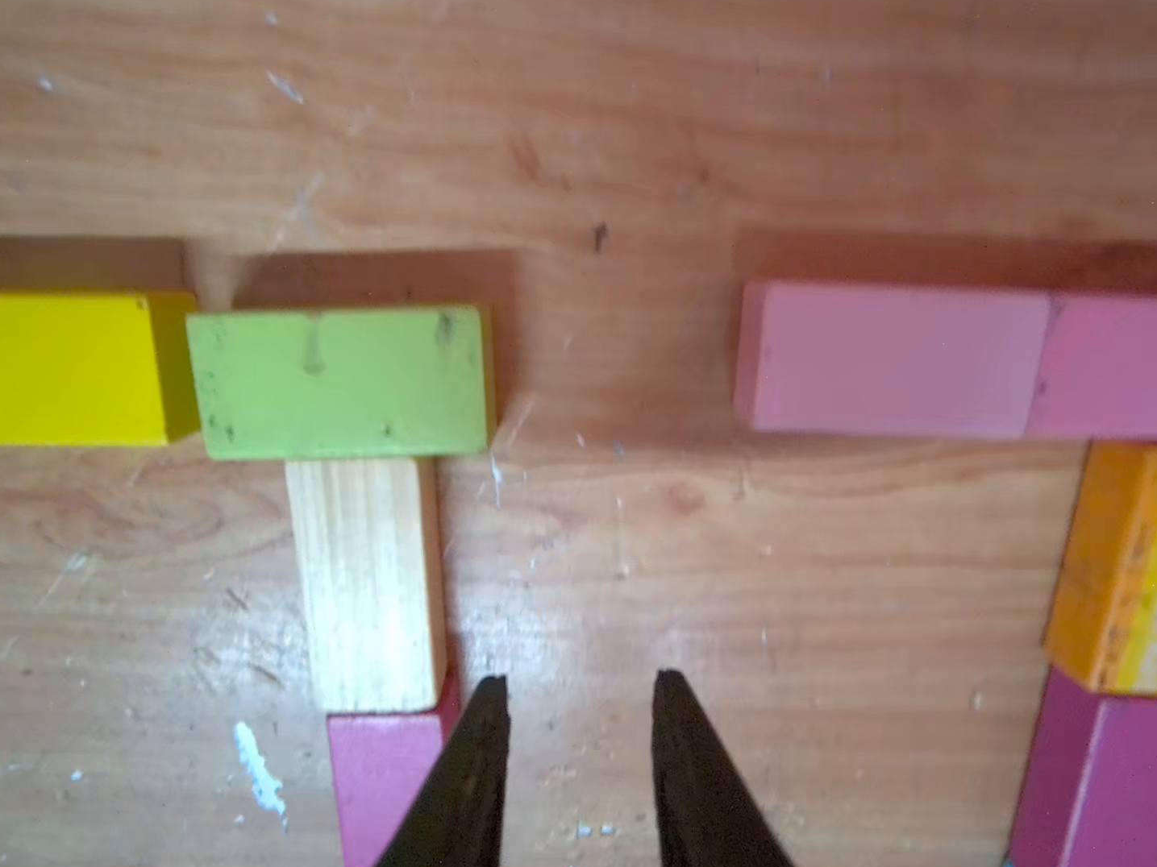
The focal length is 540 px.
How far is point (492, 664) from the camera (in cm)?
14.5
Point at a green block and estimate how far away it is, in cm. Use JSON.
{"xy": [312, 382], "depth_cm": 11.6}
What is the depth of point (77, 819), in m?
0.153
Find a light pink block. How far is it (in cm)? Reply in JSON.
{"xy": [855, 358], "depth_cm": 11.5}
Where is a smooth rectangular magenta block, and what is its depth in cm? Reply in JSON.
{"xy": [1118, 748], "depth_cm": 13.4}
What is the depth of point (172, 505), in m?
0.137
